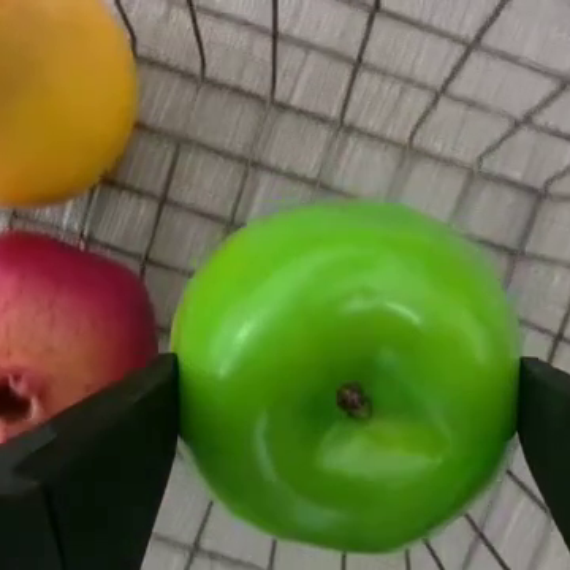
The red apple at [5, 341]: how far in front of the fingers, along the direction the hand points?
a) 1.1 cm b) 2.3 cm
b) 2.3 cm
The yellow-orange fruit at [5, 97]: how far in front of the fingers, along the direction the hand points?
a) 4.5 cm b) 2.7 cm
a) 4.5 cm
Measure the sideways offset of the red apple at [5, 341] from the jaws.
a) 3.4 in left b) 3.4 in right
a) 3.4 in left
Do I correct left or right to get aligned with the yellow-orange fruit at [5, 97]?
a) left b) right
a) left
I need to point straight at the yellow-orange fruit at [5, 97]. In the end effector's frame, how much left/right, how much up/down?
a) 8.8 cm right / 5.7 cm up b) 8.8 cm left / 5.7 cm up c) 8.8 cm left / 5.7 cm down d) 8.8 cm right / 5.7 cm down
b) 8.8 cm left / 5.7 cm up
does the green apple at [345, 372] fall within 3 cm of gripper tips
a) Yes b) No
a) Yes
